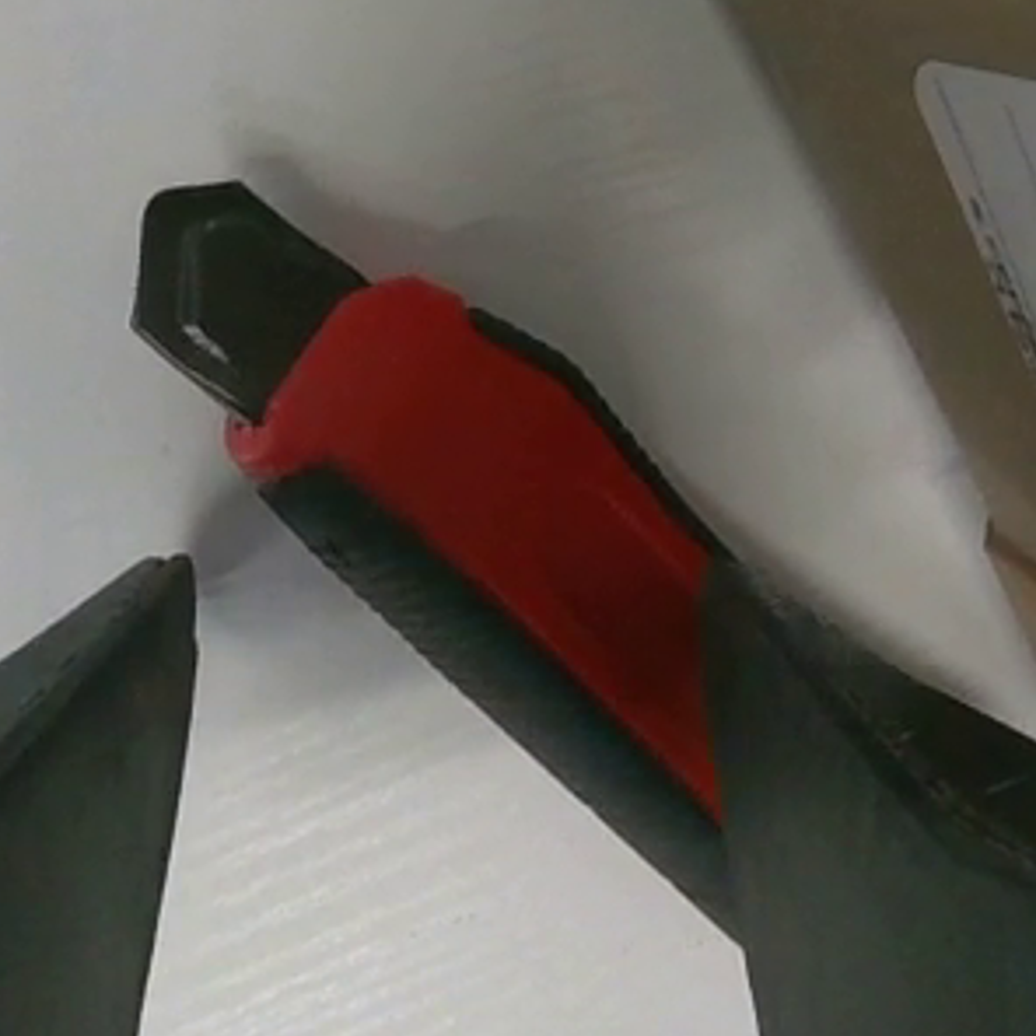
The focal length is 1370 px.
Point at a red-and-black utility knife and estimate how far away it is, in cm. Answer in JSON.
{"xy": [428, 446], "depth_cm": 13.4}
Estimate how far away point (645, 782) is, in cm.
14.4
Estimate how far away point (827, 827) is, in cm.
9.5
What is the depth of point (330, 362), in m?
0.13
